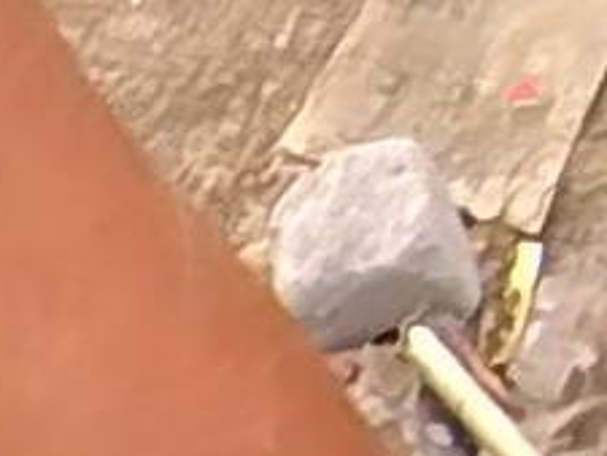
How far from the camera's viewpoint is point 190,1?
3.998 ft

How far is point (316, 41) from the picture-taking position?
3.783 ft

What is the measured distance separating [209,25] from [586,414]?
442mm

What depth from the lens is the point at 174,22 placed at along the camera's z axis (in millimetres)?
1204

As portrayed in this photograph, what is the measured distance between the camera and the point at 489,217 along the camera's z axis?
988mm

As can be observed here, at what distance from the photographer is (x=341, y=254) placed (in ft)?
2.980

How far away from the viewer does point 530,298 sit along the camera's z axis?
0.945 meters

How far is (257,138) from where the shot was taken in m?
1.094

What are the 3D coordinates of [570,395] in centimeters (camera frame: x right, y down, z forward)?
(13.2, 8.3, 88.0)

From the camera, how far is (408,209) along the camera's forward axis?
0.922 meters

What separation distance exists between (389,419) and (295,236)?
11.0 centimetres

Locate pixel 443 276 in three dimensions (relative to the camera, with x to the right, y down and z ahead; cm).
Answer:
(7.2, 2.5, 91.9)

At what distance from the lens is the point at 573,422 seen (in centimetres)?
87.1

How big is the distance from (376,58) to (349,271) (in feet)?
0.809

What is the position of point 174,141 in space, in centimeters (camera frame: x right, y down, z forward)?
(-7.9, -5.3, 111.1)
